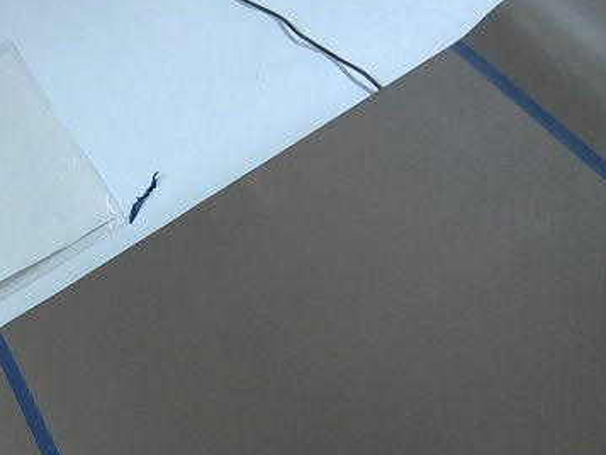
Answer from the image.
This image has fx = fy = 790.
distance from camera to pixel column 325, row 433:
47 cm.
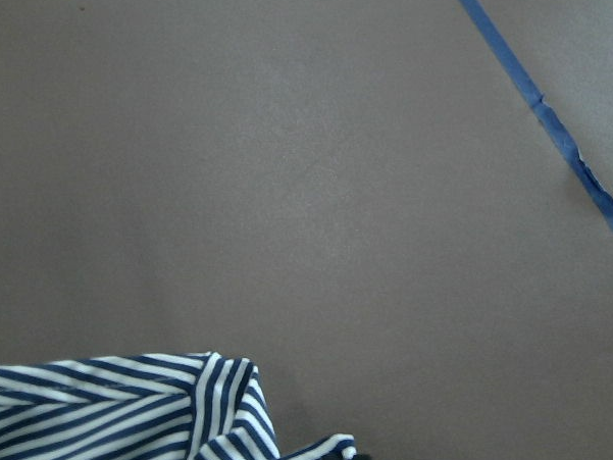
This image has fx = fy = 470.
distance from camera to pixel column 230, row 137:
24 cm.
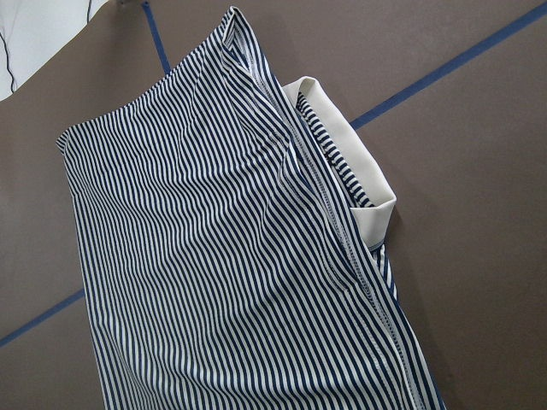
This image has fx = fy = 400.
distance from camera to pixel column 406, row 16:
37 cm.
